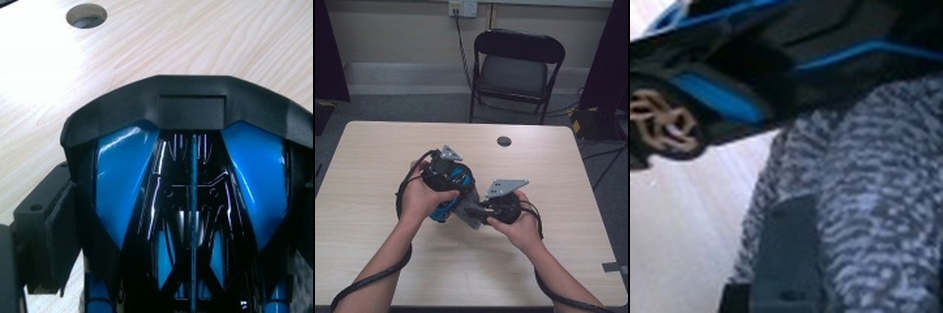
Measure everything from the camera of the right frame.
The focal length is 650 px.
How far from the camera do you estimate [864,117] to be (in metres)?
0.098

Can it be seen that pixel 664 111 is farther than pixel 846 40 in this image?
Yes

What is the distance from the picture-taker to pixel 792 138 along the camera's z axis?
0.118m

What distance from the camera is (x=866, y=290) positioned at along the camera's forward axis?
80 mm

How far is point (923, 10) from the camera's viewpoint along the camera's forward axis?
97 mm

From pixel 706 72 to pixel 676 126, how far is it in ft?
0.061

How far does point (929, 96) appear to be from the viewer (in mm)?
96

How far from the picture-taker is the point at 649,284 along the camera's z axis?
0.208 meters

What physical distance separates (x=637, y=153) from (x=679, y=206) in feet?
0.282

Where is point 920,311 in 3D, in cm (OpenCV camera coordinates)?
(1.7, 1.9, 7.9)

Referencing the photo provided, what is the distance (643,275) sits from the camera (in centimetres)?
21.1

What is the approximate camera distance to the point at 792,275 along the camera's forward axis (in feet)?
0.258

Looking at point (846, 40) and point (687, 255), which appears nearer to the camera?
point (846, 40)

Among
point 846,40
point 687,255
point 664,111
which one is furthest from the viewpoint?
point 687,255

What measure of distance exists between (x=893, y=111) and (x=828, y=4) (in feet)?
0.067

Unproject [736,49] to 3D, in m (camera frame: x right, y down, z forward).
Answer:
(-0.009, -0.019, 0.116)

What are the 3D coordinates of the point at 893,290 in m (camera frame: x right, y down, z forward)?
(0.014, 0.017, 0.080)

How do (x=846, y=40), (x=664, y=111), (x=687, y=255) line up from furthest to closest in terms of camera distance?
(x=687, y=255) → (x=664, y=111) → (x=846, y=40)

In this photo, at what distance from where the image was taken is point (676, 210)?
229 millimetres

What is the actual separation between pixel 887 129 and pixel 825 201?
0.014 metres

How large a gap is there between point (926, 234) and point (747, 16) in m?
0.049
